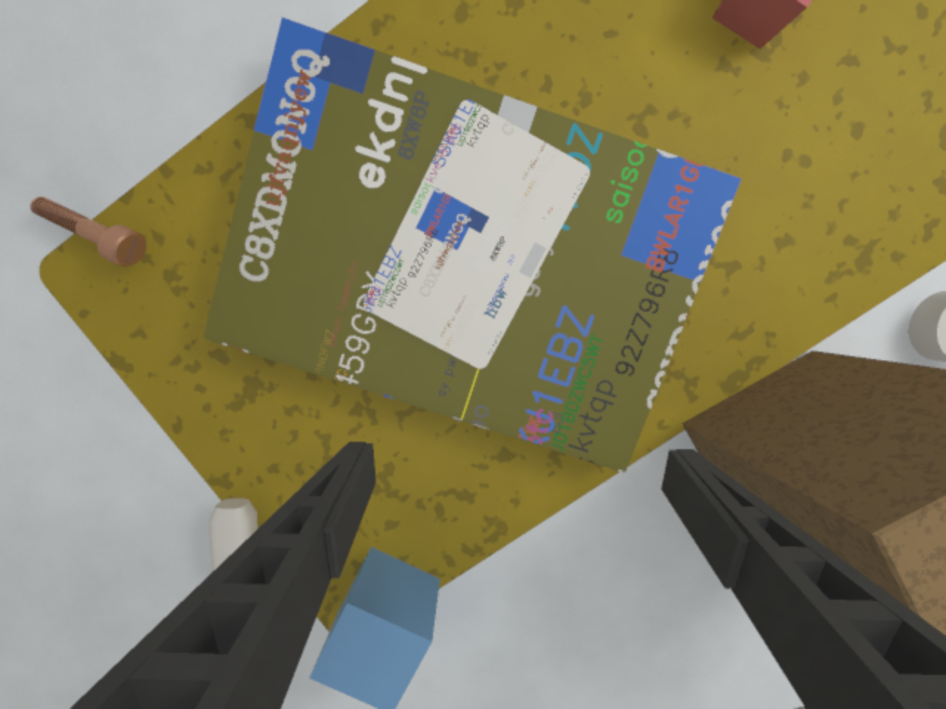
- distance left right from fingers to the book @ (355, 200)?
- left: 57 millimetres
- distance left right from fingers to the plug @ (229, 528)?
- left: 116 millimetres
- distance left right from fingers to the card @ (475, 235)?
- left: 11 millimetres
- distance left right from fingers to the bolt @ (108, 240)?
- left: 152 millimetres
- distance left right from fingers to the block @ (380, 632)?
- left: 46 millimetres
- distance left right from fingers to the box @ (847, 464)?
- right: 94 millimetres
